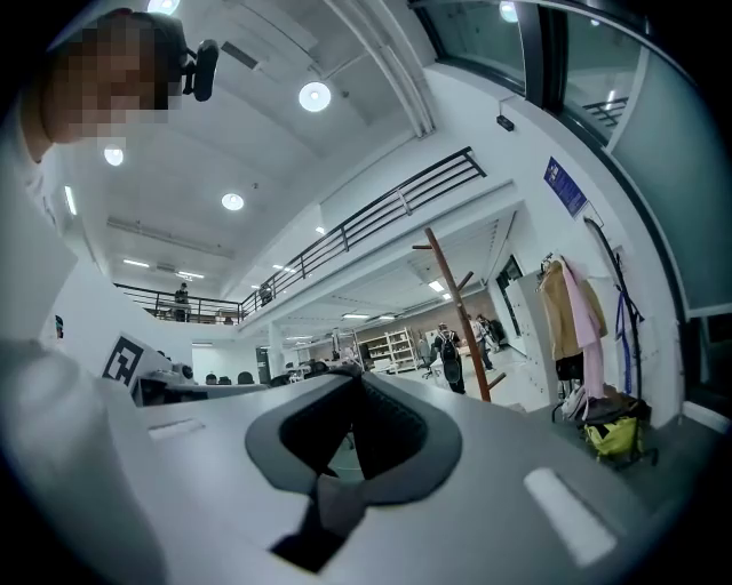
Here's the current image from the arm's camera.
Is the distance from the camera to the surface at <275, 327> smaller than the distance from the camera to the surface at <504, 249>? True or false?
false
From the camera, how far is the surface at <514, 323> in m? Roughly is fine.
The depth is 4.8 m.
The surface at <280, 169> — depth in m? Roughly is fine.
About 3.9 m.
